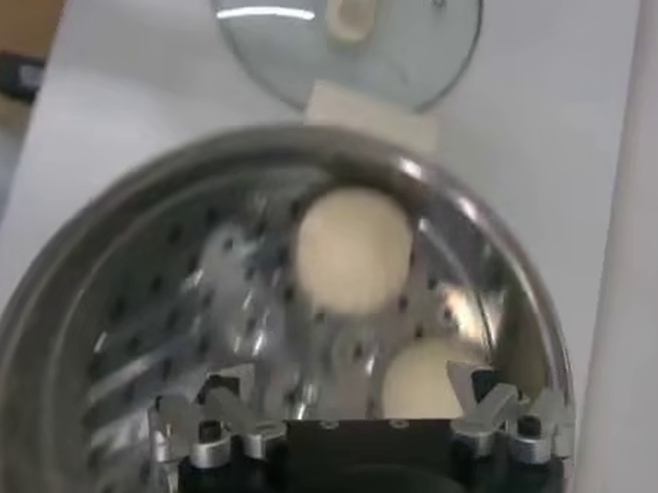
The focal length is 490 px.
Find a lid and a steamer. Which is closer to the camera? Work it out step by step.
Lid: at (415, 43), depth ≈ 50.2 cm
Steamer: at (77, 300), depth ≈ 27.7 cm
Compare the depths: 27.7 < 50.2
Answer: steamer
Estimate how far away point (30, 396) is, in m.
0.25
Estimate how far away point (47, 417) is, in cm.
26.9
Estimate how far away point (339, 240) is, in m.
0.29
